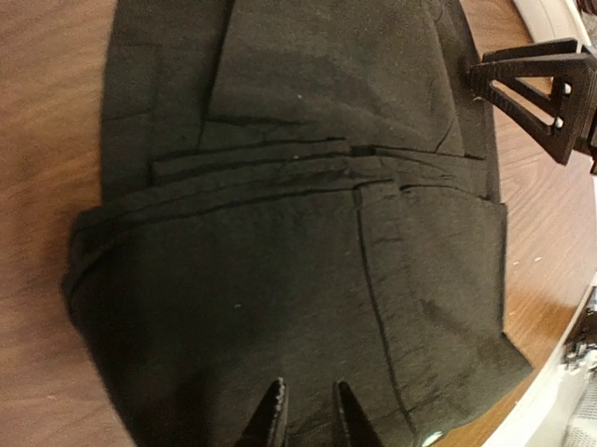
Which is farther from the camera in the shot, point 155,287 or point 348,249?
point 348,249

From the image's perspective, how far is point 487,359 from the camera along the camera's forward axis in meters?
0.23

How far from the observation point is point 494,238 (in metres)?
0.22

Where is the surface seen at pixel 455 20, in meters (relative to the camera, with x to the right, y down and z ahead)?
(0.124, -0.177, 0.199)

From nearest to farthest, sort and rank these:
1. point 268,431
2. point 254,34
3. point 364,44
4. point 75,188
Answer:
point 268,431
point 75,188
point 254,34
point 364,44

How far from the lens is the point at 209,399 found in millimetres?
123

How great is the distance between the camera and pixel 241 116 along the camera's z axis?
0.422ft

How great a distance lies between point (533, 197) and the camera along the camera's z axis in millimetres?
269

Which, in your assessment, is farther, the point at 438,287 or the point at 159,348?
the point at 438,287

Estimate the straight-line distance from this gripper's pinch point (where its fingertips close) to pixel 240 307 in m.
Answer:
0.05

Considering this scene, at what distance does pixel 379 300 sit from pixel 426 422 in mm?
116

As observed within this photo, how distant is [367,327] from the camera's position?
0.530 ft

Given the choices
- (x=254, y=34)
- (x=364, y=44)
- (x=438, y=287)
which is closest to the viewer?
(x=254, y=34)

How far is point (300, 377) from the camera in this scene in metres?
0.14

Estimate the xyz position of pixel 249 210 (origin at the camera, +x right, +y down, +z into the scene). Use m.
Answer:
(-0.024, -0.009, 0.130)

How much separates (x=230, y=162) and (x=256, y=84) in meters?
0.04

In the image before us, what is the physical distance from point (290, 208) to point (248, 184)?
2.1 cm

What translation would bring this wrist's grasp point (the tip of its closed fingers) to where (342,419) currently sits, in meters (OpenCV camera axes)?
(0.008, -0.005, -0.022)

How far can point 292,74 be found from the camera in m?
0.14

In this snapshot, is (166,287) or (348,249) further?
(348,249)

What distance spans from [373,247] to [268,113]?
0.08m

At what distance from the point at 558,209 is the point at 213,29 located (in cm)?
41.6

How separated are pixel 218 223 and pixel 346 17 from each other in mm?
134

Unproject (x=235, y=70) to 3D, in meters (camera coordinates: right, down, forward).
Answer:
(-0.031, -0.072, 0.124)

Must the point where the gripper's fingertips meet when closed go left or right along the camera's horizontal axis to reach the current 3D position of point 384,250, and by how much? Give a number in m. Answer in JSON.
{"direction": "right", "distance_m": 0.040}

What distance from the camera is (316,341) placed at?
0.486 ft

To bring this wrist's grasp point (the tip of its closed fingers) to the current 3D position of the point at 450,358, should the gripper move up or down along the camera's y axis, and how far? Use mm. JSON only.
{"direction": "down", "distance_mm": 41}
